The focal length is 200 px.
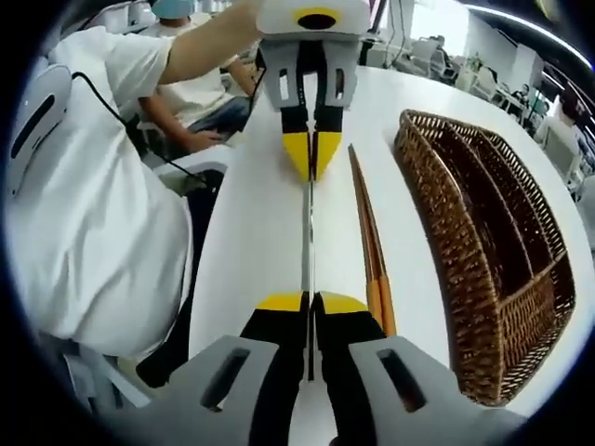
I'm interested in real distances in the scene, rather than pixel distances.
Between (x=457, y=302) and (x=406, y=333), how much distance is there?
51 mm

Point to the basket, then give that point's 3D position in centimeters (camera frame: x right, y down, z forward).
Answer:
[446, 251], at (12.5, 3.8, 14.3)

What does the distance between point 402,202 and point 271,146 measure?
176 millimetres

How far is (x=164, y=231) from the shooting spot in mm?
211

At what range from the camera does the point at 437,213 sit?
161mm

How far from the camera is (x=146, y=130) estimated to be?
647 millimetres

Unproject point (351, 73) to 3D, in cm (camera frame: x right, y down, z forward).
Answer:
(3.6, -10.9, 12.9)

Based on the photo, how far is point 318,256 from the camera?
16.2cm

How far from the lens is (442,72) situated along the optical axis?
1.937 meters

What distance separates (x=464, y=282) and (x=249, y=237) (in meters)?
0.190

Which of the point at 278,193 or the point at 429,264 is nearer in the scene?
the point at 429,264

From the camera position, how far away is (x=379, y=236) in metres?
0.175

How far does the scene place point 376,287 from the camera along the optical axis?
14.0 centimetres

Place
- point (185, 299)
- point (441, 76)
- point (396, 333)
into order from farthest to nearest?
point (441, 76) → point (185, 299) → point (396, 333)

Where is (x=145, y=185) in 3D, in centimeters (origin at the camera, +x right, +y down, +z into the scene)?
(-21.7, -3.2, 19.8)

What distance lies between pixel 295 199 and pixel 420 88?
56.4 centimetres

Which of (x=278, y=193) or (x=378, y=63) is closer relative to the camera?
(x=278, y=193)

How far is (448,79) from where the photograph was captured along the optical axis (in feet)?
6.612
